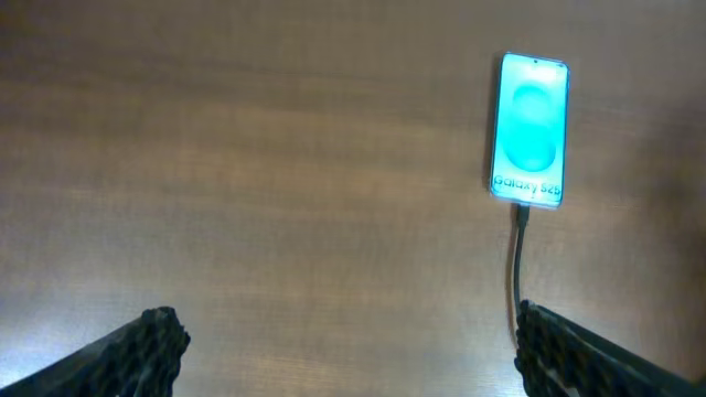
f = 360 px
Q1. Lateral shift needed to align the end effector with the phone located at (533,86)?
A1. right by 17.6 centimetres

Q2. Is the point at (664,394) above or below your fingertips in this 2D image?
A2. below

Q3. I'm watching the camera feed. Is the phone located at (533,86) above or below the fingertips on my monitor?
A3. above

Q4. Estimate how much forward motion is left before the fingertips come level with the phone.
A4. 29.3 centimetres

